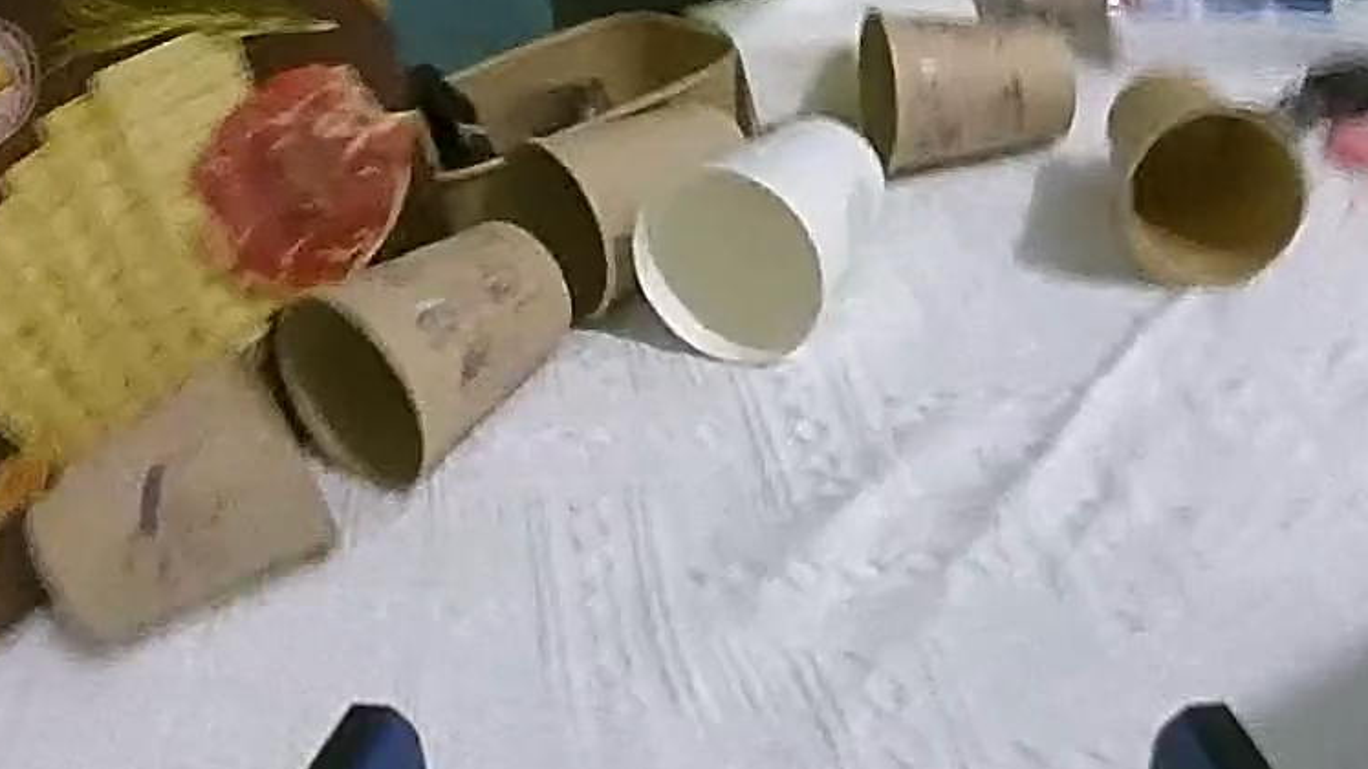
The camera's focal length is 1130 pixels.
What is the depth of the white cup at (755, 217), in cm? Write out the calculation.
Actual size ≈ 6.3 cm
Edges: (719, 161), (821, 317)
Apparent size = √((821 - 719)² + (317 - 161)²) = 186 px
Depth = focal length × actual size / apparent size = 1130 × 6.3 / 186 = 38.3 cm
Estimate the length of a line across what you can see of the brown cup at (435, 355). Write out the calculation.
Actual size ≈ 6.0 cm
Edges: (389, 263), (472, 428)
Apparent size = √((472 - 389)² + (428 - 263)²) = 185 px
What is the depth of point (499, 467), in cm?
36.8
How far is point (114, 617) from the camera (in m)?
0.300
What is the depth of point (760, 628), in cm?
30.0
